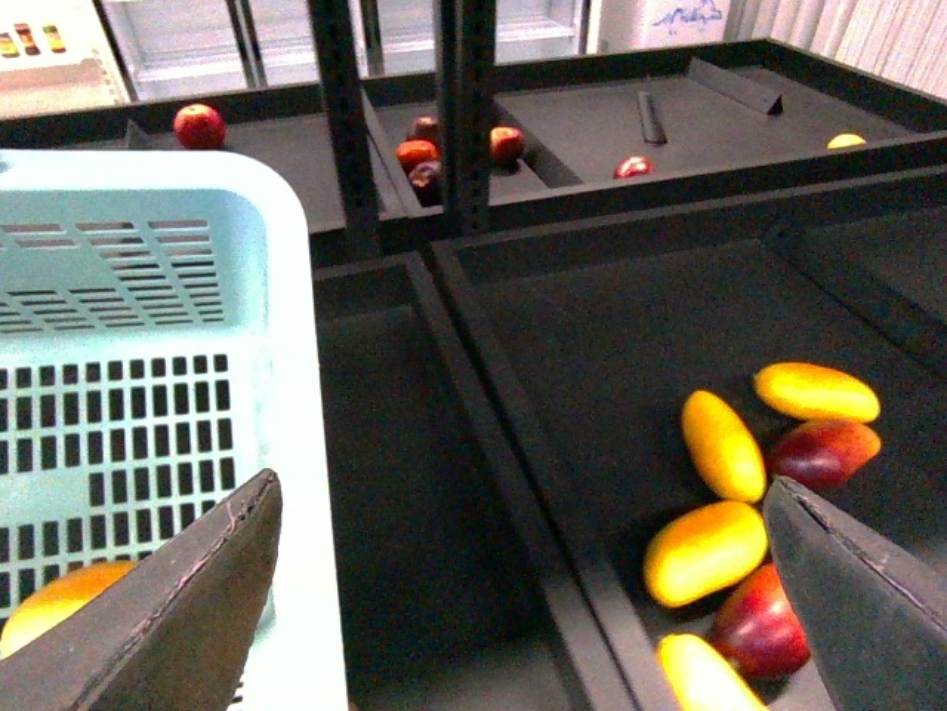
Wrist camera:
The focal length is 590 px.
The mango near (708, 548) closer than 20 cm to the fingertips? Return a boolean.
False

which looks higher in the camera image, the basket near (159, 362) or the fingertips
The basket near (159, 362)

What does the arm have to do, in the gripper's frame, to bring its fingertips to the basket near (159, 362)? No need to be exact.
Left by 9 in, down by 5 in and forward by 11 in

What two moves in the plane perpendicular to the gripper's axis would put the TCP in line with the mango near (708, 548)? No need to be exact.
Right by 7 in and down by 11 in

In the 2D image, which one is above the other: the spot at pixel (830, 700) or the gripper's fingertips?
The gripper's fingertips

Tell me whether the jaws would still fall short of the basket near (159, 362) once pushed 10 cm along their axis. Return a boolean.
True

